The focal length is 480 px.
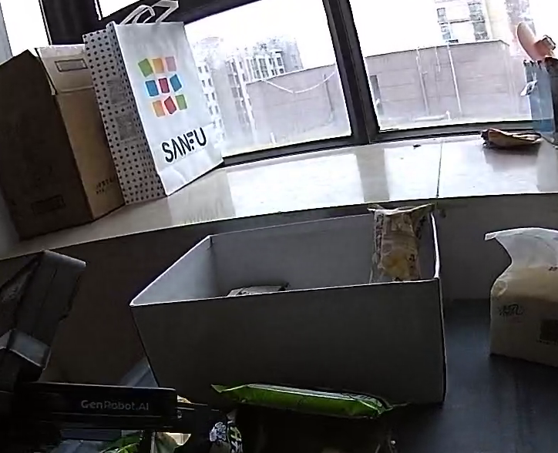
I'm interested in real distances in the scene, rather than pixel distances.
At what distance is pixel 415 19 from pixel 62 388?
1.062 m

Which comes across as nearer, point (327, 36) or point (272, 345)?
point (272, 345)

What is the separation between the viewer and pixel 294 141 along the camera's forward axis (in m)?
1.201

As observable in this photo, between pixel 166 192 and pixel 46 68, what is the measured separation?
1.208ft

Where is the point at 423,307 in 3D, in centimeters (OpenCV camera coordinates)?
(11.5, 6.1, 35.9)

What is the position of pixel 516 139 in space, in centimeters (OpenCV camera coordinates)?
(40.9, -16.7, 74.4)

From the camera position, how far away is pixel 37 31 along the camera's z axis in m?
1.159

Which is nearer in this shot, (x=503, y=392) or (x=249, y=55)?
(x=503, y=392)

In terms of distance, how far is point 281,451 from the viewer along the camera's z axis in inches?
14.23

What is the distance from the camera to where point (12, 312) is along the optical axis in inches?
8.65

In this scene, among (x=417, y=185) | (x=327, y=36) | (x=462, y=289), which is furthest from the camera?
(x=327, y=36)

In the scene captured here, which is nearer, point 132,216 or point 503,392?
point 503,392

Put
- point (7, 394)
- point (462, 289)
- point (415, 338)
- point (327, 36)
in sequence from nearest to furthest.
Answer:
point (7, 394) < point (415, 338) < point (462, 289) < point (327, 36)

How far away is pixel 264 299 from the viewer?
1.294 ft

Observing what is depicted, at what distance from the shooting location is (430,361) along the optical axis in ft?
1.218

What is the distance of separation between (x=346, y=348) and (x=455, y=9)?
907 millimetres

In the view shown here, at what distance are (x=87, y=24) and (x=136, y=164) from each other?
23.99 inches

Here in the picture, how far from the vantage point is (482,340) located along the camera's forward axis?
0.458 m

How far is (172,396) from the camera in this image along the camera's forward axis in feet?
0.773

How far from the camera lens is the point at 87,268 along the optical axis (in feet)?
2.499

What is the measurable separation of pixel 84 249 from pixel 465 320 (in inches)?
23.55

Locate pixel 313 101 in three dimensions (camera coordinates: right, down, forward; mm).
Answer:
(85, -313, 1148)

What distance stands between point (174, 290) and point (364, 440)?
0.282 meters
